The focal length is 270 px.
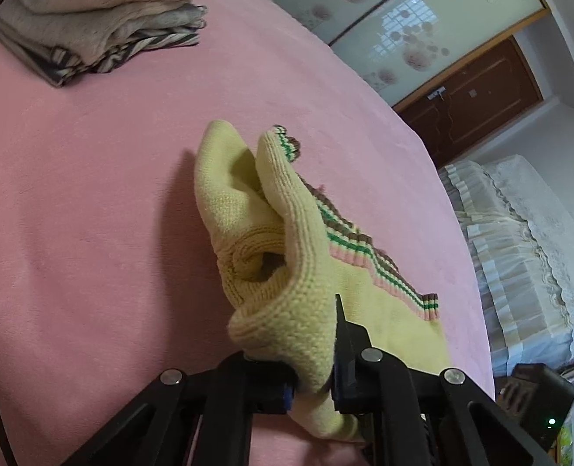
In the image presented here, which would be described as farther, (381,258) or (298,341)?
(381,258)

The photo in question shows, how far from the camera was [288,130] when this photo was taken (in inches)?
12.58

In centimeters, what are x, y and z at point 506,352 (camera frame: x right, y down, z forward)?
(91.1, 50.9, 76.0)

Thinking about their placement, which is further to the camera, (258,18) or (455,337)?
(258,18)

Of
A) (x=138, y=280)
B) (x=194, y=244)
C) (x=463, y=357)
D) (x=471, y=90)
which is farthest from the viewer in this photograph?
(x=471, y=90)

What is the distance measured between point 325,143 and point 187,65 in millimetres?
219

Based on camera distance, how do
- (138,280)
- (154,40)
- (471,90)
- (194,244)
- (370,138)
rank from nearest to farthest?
(138,280)
(194,244)
(154,40)
(370,138)
(471,90)

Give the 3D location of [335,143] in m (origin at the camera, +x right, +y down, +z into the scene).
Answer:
(0.075, -0.141, 0.400)

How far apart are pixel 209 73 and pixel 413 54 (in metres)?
1.946

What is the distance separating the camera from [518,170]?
1362 millimetres

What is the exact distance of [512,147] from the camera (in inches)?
76.75

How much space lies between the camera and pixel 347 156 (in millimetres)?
407

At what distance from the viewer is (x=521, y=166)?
54.06 inches

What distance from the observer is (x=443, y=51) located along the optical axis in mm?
1400

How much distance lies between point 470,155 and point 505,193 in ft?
4.499

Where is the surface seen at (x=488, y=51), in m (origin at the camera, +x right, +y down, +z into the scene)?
(1.940, -1.828, 1.615)

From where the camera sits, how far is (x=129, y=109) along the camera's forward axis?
179 mm

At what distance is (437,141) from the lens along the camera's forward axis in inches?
97.98

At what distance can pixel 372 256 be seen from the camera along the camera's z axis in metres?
0.244

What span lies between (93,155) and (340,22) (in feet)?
6.683

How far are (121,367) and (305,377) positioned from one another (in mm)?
89

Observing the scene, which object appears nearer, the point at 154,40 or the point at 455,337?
the point at 154,40

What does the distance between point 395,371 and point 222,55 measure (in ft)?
1.336
